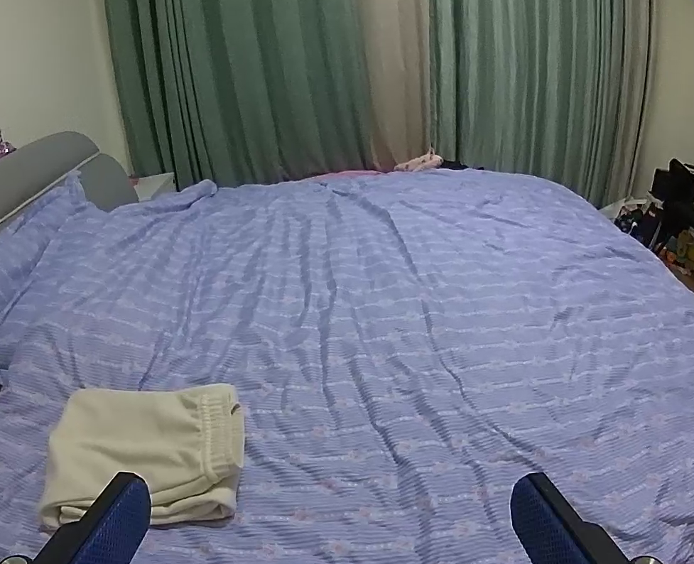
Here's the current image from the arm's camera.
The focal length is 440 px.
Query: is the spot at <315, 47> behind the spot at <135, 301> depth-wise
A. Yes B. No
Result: A. Yes
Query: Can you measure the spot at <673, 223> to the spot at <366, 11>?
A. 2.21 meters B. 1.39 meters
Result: A. 2.21 meters
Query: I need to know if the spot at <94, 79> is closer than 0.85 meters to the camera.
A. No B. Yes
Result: A. No
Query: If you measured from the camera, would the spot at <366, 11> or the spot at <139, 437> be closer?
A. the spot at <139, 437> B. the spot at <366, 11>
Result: A. the spot at <139, 437>
